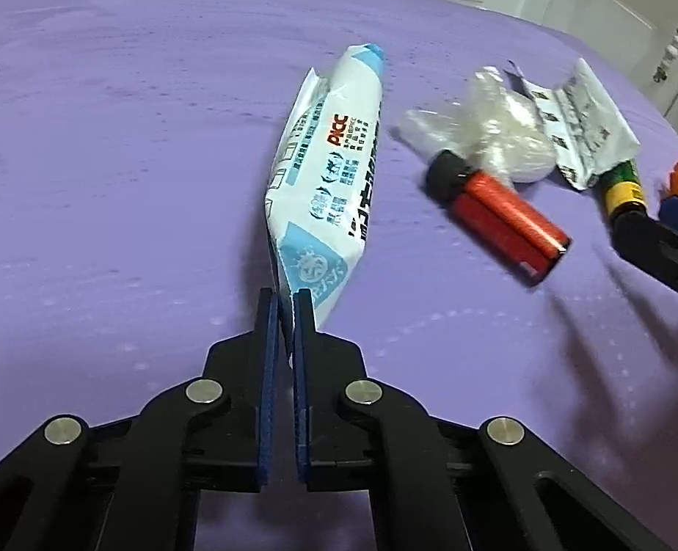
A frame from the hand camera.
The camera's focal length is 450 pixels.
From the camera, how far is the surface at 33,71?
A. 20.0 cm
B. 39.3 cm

A

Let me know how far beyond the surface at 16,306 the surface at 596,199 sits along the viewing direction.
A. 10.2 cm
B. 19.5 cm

A

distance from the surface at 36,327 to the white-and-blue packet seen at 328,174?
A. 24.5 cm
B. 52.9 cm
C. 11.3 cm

C

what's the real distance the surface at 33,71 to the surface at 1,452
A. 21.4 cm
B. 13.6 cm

A

